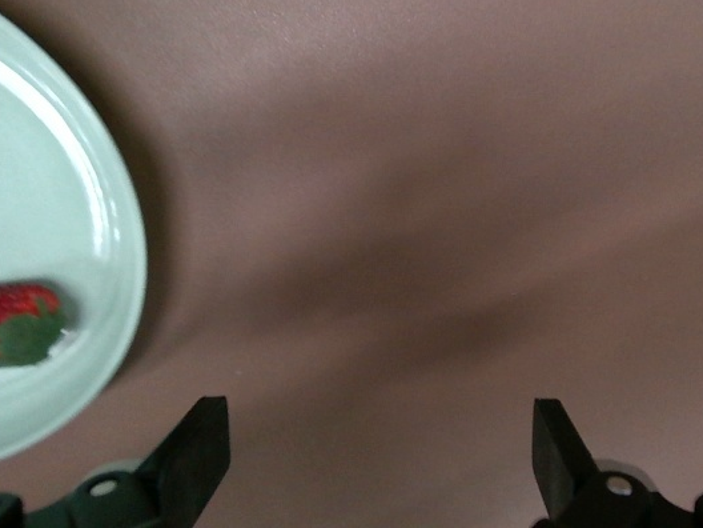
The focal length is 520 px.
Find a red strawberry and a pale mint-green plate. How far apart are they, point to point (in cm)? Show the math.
Red strawberry: at (25, 322), depth ~ 19.4 cm
Pale mint-green plate: at (63, 220), depth ~ 20.5 cm
Difference across the image ~ 3.9 cm
Depth difference = 20.5 - 19.4 = 1.1 cm
Straight-line distance = sqrt(difference across the image**2 + depth difference**2) = sqrt(3.9**2 + 1.1**2) = 4.1 cm
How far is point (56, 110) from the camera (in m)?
0.189
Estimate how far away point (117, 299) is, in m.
0.212
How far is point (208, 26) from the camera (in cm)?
19.7
